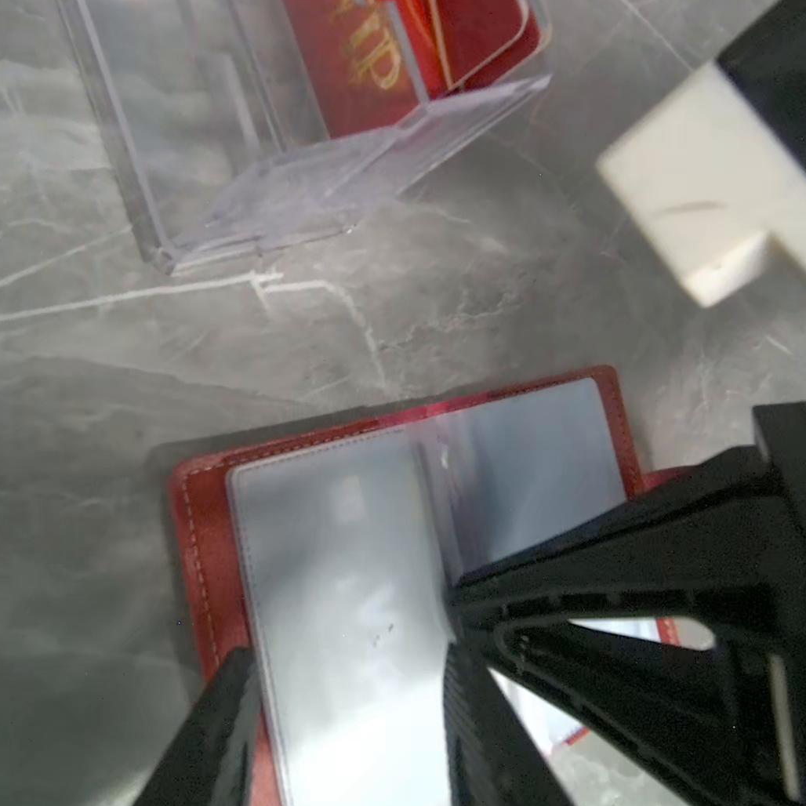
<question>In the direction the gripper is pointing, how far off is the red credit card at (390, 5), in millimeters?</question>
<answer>The red credit card at (390, 5) is 80 millimeters ahead.</answer>
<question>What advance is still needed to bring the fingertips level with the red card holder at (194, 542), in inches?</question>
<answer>1.5 inches along the approach axis.</answer>
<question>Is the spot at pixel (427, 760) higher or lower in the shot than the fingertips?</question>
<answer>The spot at pixel (427, 760) is lower in the shot.</answer>
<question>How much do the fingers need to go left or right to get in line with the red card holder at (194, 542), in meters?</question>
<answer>Estimate: 0.041 meters left.</answer>
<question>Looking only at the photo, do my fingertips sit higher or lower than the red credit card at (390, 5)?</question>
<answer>In the photo, the fingertips appear lower than the red credit card at (390, 5).</answer>
